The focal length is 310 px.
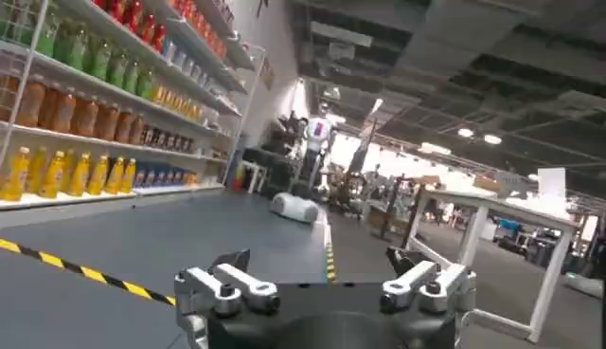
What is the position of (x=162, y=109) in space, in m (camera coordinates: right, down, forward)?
(-0.970, -0.471, 2.085)

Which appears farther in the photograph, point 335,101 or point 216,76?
point 335,101

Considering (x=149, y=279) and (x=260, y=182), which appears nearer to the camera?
(x=149, y=279)

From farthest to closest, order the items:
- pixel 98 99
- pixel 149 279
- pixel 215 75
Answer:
pixel 215 75 > pixel 98 99 > pixel 149 279

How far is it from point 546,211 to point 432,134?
4.425 m

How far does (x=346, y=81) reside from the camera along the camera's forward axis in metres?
5.800

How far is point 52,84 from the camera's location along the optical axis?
1.360 meters

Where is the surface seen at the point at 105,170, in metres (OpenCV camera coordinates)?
(-1.139, -0.051, 1.745)

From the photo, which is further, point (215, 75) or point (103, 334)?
point (215, 75)

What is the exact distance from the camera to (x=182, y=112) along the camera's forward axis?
2511 millimetres

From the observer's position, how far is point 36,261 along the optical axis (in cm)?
105.5

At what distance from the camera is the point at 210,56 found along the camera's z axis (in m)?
2.524

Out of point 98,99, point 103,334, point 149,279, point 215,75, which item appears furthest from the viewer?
point 215,75

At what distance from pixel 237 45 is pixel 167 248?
6.887ft

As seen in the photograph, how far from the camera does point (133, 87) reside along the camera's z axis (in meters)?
1.781

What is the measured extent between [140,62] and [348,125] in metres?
4.861

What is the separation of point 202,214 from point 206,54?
1.295 meters

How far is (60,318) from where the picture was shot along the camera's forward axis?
2.677 feet

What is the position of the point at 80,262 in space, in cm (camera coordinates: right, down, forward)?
(-84.3, 31.0, 114.1)

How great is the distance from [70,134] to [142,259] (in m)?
0.740

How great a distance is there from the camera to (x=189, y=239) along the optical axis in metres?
1.805

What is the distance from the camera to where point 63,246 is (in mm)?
1232

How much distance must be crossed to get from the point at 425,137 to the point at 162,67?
16.822 feet
